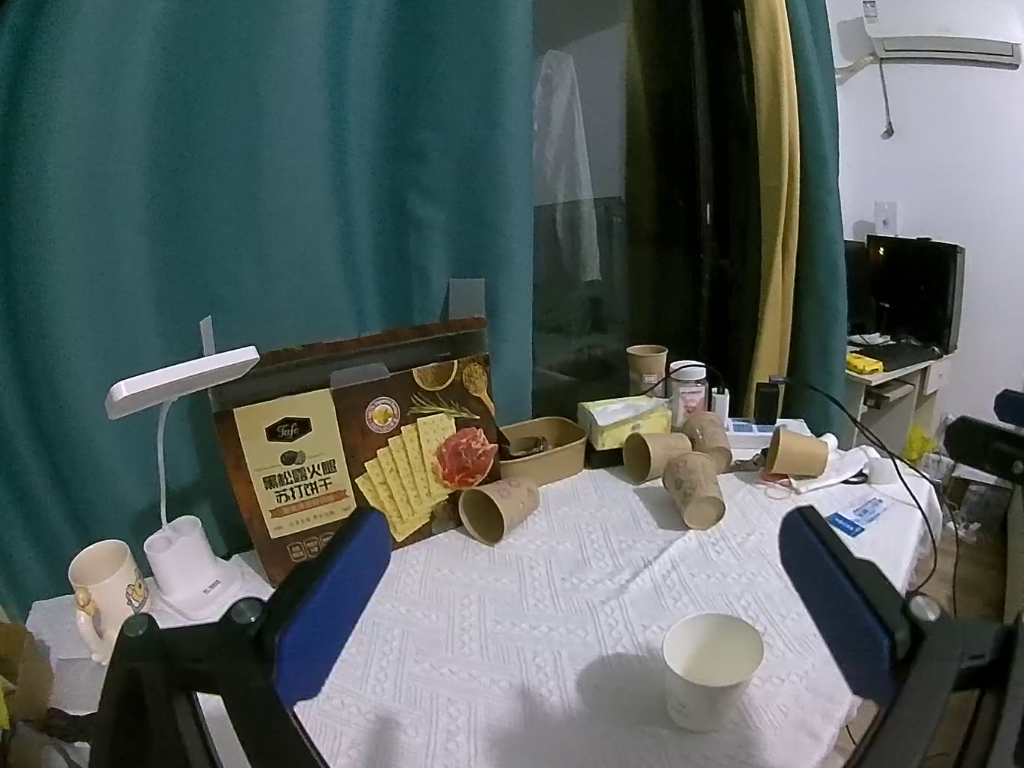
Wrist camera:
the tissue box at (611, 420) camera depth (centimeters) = 67.6
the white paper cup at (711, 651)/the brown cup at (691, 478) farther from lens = brown cup
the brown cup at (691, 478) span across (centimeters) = 5.8
